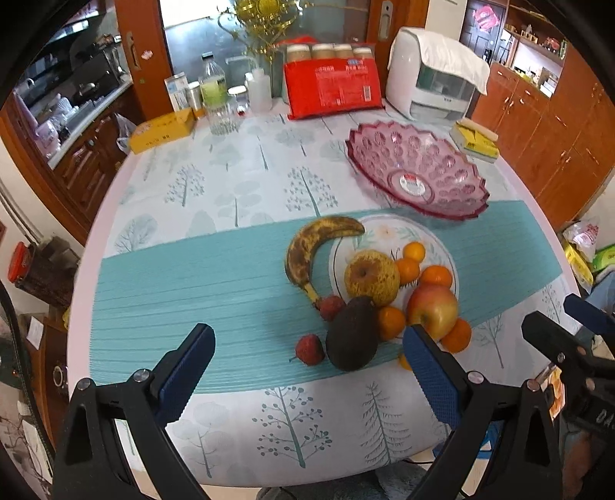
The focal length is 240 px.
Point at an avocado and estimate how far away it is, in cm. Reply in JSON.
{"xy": [351, 342], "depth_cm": 21.6}
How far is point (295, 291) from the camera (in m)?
0.301
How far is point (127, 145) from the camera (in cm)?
117.1
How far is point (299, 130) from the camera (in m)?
0.495
